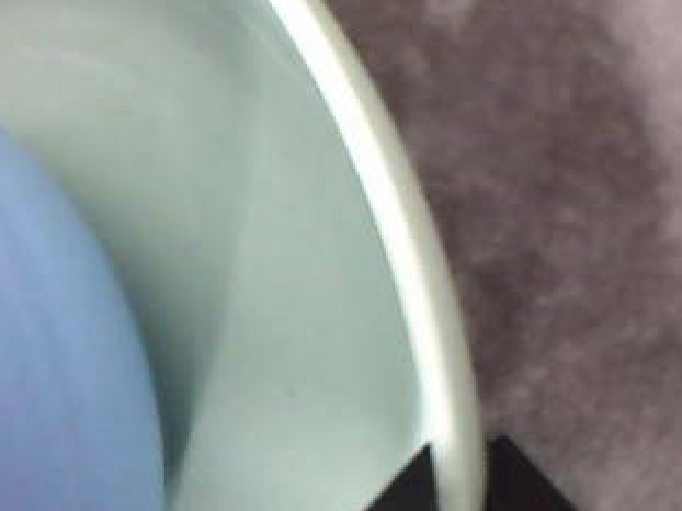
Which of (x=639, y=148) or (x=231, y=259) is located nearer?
(x=639, y=148)

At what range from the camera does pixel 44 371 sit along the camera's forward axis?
12.3 cm

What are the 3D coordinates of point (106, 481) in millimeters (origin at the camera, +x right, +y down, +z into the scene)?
(-30, 29, 132)

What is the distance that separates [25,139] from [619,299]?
10.5cm

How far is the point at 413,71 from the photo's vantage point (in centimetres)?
13.2

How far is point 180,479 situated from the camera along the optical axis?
0.162 metres

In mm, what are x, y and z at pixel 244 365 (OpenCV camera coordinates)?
(-15, 17, 155)

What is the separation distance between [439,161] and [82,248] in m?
0.054

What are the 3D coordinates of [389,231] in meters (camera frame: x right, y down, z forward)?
(0.006, -0.003, 0.116)

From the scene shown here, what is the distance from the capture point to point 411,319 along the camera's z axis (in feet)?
0.380

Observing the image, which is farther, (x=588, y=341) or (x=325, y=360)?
(x=325, y=360)

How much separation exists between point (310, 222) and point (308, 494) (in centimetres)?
4.0

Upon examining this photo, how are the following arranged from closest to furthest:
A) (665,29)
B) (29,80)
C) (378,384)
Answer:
(665,29) < (378,384) < (29,80)

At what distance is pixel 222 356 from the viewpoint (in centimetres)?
15.7

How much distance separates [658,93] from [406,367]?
4.8cm

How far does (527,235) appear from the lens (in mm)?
126

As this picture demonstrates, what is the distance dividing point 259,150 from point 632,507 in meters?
0.072

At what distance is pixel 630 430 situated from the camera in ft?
0.400

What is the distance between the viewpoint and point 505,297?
0.129 meters

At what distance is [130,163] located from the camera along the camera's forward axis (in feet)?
0.534

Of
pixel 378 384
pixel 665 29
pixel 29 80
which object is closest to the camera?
pixel 665 29

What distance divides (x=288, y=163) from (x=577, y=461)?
0.058 metres
